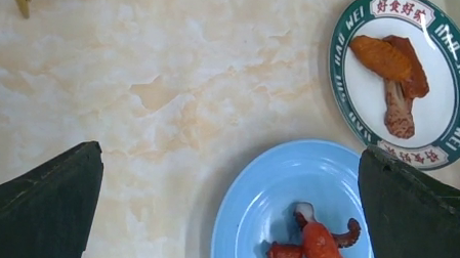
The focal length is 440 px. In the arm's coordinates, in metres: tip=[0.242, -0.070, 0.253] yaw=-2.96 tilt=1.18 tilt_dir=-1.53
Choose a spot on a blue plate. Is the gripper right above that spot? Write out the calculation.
Blue plate: at (303, 171)
Where the gripper would land: (131, 199)
Offset right in the picture ≈ 0.158 m
Offset up in the picture ≈ 0.030 m
Picture right, in the arm's axes = (cos(yaw), sin(yaw)) = (cos(-2.96), sin(-2.96)) = (-0.984, -0.181)
Picture up, in the arm's axes = (-sin(yaw), cos(yaw)) = (0.181, -0.984)
Move = offset right × picture right + offset up × picture up = 0.158 × (-0.984, -0.181) + 0.030 × (0.181, -0.984) = (-0.150, -0.058) m
Goal = tip + move = (0.242, -0.070) + (-0.150, -0.058) = (0.092, -0.128) m
Length of the move = √((-0.150)² + (-0.058)²) = 0.161 m
Lined up (within 0.02 m)? 0.161 ≥ 0.02, so no
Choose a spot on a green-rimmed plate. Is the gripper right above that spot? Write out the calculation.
Green-rimmed plate: at (391, 11)
Where the gripper would land: (131, 199)
Offset right in the picture ≈ 0.272 m
Offset up in the picture ≈ 0.212 m
Picture right, in the arm's axes = (cos(yaw), sin(yaw)) = (cos(-2.96), sin(-2.96)) = (-0.984, -0.181)
Picture up, in the arm's axes = (-sin(yaw), cos(yaw)) = (0.181, -0.984)
Move = offset right × picture right + offset up × picture up = 0.272 × (-0.984, -0.181) + 0.212 × (0.181, -0.984) = (-0.229, -0.258) m
Goal = tip + move = (0.242, -0.070) + (-0.229, -0.258) = (0.013, -0.328) m
Length of the move = √((-0.229)² + (-0.258)²) = 0.345 m
Lined up (within 0.02 m)? 0.345 ≥ 0.02, so no
